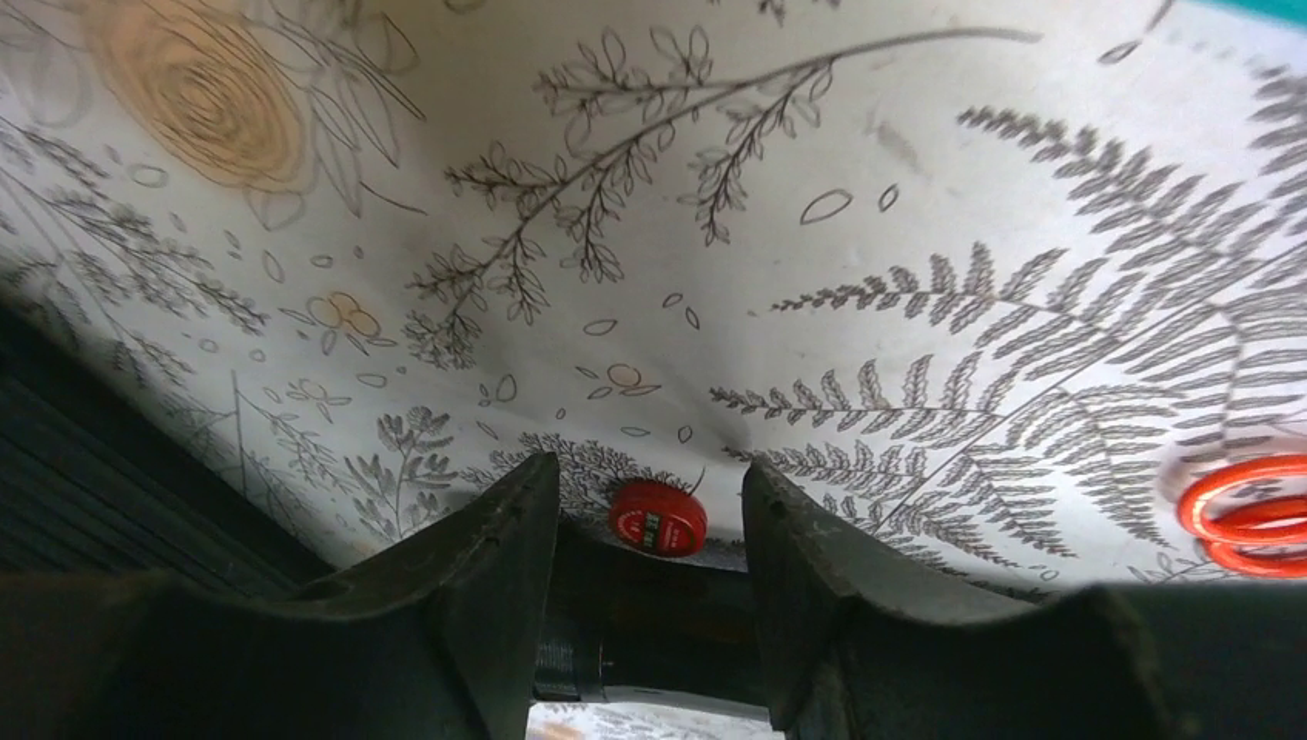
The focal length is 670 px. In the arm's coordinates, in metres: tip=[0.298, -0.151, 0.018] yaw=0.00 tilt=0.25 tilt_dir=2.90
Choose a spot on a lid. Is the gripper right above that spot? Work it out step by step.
Lid: pixel (655, 517)
Going straight down, the gripper lands at: (656, 430)
Gap right in the picture ≈ 0.001 m
Gap up in the picture ≈ -0.029 m
Picture right, in the arm's axes = (cos(yaw), sin(yaw)) = (cos(0.00), sin(0.00)) = (1.000, 0.000)
Picture up, in the arm's axes = (-sin(yaw), cos(yaw)) = (0.000, 1.000)
Move = gap right * picture right + gap up * picture up = 0.001 * (1.000, 0.000) + (-0.029) * (0.000, 1.000) = (0.001, -0.029) m
Goal = tip + move = (0.298, -0.151) + (0.001, -0.029) = (0.299, -0.180) m
Length of the move = sqrt(0.001^2 + (-0.029)^2) = 0.029 m
Lined up (within 0.02 m)? 0.029 >= 0.02, so no
